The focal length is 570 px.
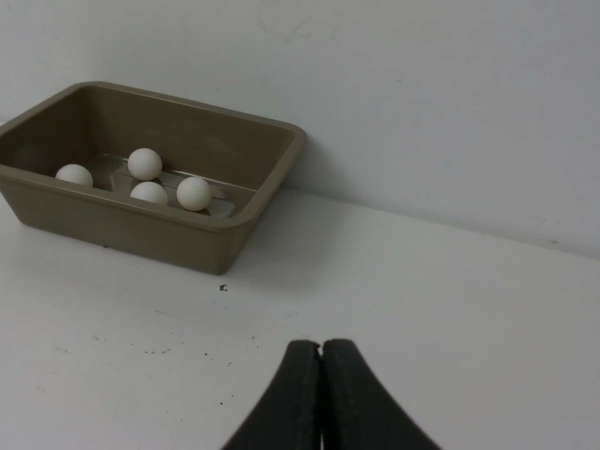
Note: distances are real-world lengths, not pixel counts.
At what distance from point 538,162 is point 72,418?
52.2 centimetres

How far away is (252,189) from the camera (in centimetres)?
71.3

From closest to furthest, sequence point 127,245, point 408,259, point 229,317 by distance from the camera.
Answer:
point 229,317 → point 127,245 → point 408,259

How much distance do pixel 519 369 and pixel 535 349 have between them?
0.036 m

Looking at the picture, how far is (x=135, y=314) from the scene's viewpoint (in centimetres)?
53.1

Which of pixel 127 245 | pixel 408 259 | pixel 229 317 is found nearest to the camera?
pixel 229 317

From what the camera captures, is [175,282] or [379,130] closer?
[175,282]

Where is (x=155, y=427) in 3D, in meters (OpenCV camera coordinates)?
(-0.111, 0.156, 0.438)

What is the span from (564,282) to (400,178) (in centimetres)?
21.6

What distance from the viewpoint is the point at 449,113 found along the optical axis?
0.620m

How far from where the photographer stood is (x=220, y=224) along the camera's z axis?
1.661 feet

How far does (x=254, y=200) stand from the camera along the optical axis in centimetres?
53.8

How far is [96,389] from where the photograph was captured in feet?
1.513

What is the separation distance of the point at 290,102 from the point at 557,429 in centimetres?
43.4

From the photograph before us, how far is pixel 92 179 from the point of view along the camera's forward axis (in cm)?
66.4

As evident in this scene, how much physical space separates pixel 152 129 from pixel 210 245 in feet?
0.799

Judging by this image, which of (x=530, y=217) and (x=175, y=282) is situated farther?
(x=530, y=217)

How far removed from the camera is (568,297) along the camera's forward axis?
60.4cm

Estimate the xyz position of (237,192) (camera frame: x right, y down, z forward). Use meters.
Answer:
(-0.078, -0.040, 0.706)

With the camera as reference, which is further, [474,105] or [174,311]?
[474,105]

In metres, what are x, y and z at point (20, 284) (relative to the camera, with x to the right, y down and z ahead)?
(-0.269, 0.057, 0.549)

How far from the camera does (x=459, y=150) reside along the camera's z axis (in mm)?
642

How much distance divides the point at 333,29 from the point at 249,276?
27.6 cm
